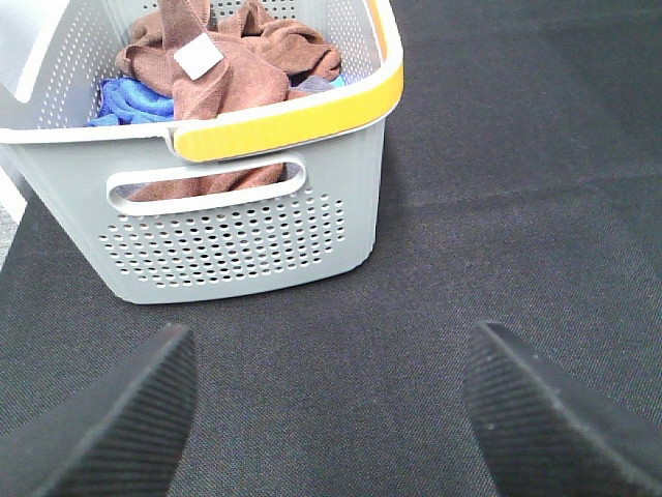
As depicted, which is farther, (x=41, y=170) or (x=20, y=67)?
(x=20, y=67)

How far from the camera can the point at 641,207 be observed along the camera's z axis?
1.544 feet

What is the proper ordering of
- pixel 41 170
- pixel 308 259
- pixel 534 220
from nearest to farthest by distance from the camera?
pixel 41 170
pixel 308 259
pixel 534 220

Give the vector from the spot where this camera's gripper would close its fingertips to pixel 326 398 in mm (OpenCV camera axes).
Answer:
(-2, 92, 248)

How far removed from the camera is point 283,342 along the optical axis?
1.312ft

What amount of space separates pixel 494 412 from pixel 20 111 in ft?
1.224

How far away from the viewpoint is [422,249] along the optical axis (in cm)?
45.3

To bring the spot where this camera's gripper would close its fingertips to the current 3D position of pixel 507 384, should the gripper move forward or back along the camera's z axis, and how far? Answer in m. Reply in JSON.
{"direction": "back", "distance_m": 0.023}

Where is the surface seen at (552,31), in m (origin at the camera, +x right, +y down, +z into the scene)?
(0.292, -0.253, 0.673)

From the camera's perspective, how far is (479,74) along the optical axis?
2.035ft

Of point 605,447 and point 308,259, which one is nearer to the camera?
point 605,447

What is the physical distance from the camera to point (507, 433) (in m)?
0.098

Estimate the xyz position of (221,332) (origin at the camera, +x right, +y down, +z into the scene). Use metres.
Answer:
(-0.086, 0.085, 0.408)

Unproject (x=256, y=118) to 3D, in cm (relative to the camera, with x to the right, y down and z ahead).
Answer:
(-4.0, -5.8, 27.7)

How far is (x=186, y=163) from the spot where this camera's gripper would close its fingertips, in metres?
0.208

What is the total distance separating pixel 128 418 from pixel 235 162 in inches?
8.96

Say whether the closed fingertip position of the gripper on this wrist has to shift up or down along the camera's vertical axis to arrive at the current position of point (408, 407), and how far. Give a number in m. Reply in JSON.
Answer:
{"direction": "down", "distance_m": 0.096}

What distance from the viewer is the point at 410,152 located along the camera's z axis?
536 mm

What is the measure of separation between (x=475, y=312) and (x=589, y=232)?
0.451ft

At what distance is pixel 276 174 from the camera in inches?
14.96

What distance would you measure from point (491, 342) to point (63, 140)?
258 millimetres

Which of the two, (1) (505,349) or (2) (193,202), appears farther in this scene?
(2) (193,202)

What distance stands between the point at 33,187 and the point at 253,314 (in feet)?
0.603

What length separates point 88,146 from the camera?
0.941 feet

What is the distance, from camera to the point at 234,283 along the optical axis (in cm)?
40.6

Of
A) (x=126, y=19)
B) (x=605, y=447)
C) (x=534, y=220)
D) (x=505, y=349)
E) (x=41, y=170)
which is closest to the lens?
(x=605, y=447)

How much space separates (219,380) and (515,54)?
1.722 ft
